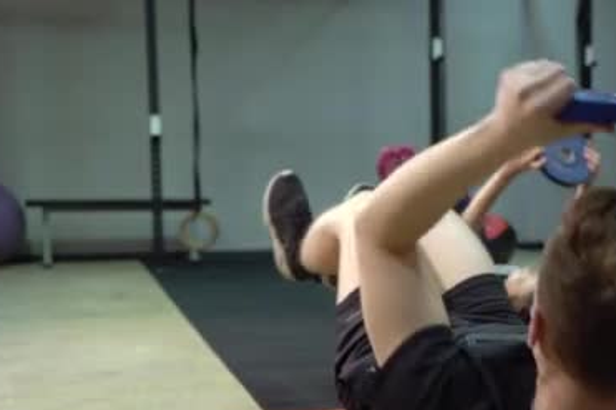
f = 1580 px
What's farther from the viewpoint: the black sneaker near <288, 223> or the man lying on mat near <507, 377>?
the black sneaker
Between the man lying on mat near <507, 377> and the black sneaker near <288, 223>, what's the distance?
~5.3 feet
From the camera, how far is point <583, 322>?
~7.2 feet
Depth reading at point <391, 387>?
~8.2 feet
How far is point <391, 387> away from point <583, 322>?
~1.5 feet
Could you estimate how much farther point <464, 264> is from the camera than point <572, 171>?
~3.1 feet
